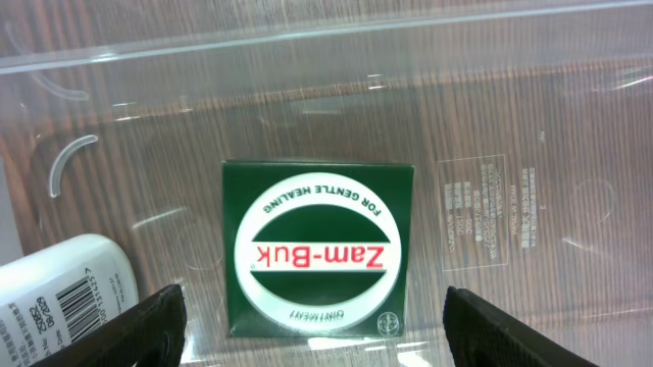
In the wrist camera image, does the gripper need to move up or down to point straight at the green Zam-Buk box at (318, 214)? Up.
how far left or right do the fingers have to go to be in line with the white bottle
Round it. Left by 0.08 meters.
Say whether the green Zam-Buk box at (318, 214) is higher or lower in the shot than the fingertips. Higher.
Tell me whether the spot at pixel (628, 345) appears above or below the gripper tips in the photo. Below.
